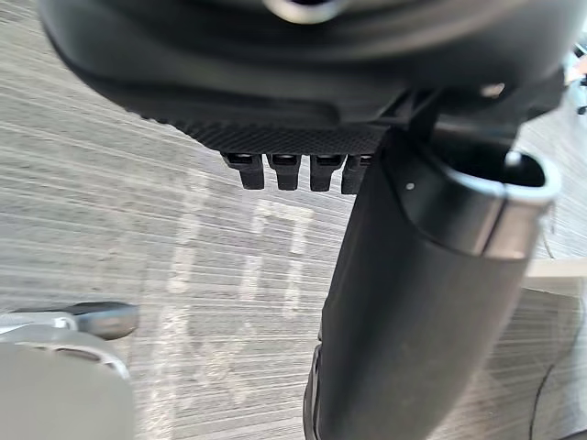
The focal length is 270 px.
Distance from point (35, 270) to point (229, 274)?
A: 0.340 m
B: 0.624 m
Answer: A
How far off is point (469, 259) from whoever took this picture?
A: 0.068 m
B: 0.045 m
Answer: B
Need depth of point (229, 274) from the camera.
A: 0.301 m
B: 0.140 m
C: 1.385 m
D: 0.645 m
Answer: D
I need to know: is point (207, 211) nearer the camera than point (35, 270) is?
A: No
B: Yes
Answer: A
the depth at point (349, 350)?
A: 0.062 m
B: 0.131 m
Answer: A
